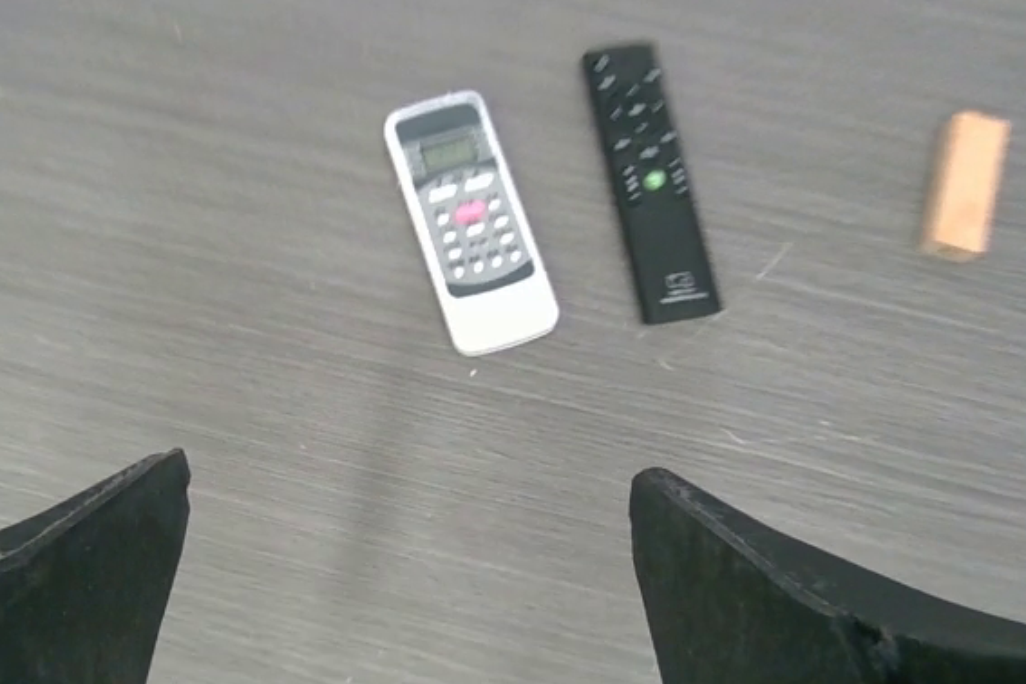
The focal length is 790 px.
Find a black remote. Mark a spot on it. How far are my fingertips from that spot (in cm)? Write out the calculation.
Where the fingertips would meet: at (404, 478), depth ≈ 14.9 cm
Black remote: at (627, 84), depth ≈ 41.0 cm
Ahead = object depth − fingertip depth = 41.0 − 14.9 = 26.1 cm
Right of the fingertips ≈ 11.1 cm
Down from the fingertips ≈ -17.8 cm
Straight-line distance = √(ahead² + right² + down²) = √(26.1² + 11.1² + (-17.8)²) = 33.5 cm
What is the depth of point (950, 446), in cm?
38.1
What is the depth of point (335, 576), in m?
0.372
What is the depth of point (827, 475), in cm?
37.9
